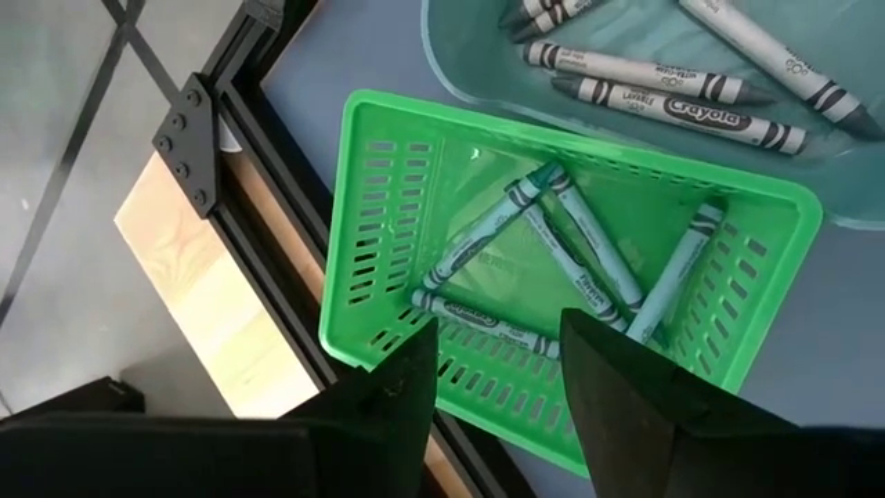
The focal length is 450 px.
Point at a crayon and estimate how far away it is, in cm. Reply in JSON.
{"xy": [769, 136], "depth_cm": 15.1}
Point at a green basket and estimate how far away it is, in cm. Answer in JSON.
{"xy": [432, 159], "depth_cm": 21.1}
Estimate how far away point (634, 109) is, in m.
0.168
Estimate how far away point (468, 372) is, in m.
0.193
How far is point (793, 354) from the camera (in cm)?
17.1
